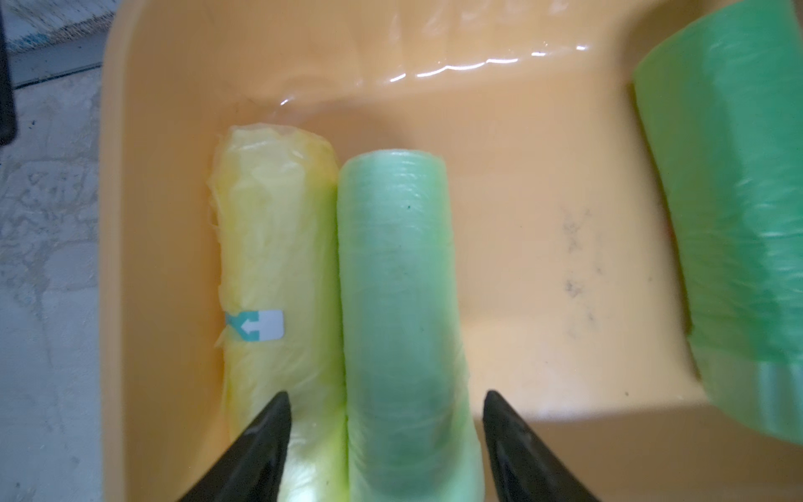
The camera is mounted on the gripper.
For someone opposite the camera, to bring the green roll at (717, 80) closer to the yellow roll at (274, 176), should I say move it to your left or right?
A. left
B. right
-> B.
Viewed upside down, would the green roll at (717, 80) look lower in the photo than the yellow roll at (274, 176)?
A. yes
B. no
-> A.
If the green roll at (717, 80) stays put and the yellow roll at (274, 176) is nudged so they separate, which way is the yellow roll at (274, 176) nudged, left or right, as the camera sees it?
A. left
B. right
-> A.
